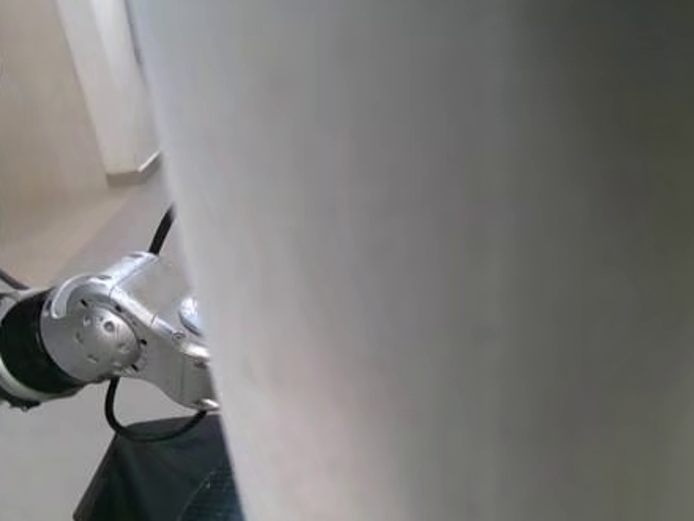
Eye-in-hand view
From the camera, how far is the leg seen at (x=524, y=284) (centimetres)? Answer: 4.6 cm
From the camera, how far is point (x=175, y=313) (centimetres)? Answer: 32.4 cm
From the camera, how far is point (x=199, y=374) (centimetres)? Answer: 31.4 cm
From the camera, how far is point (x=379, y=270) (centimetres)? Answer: 4.9 cm
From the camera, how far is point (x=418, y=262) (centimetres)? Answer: 4.8 cm
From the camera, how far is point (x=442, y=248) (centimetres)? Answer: 4.7 cm
